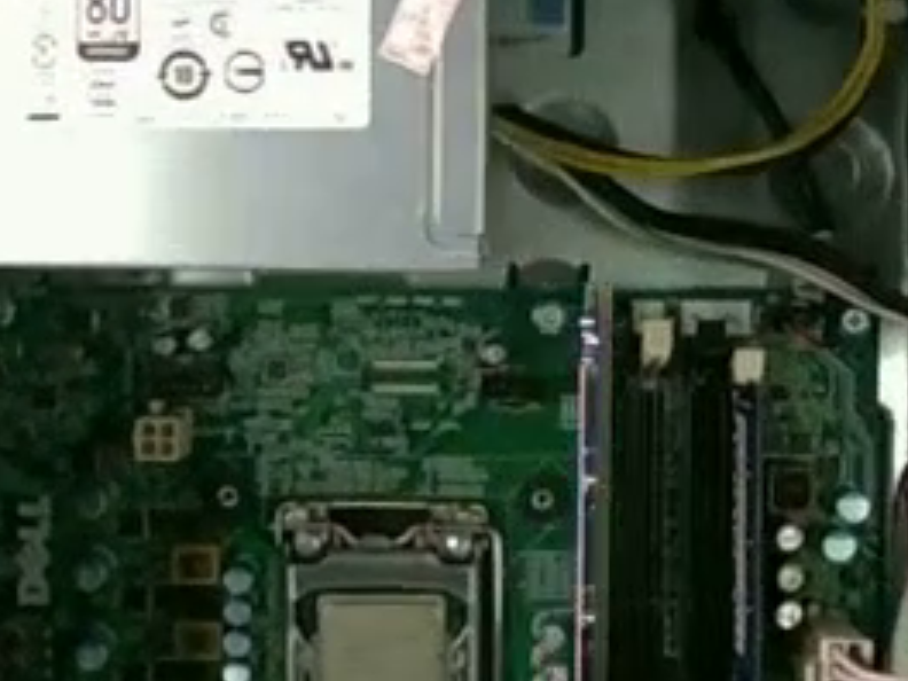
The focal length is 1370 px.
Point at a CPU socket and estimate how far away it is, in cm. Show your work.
Pixel: (386, 579)
Edge pixels: (290, 644), (496, 644)
Size in pixels = 496 - 290 = 206 px
Physical size ≈ 4.8 cm
Depth = focal length * physical size / size in pixels = 1370 * 4.8 / 206 = 31.9 cm
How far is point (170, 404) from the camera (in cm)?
32.5
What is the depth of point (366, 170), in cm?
18.4
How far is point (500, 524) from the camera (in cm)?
32.4
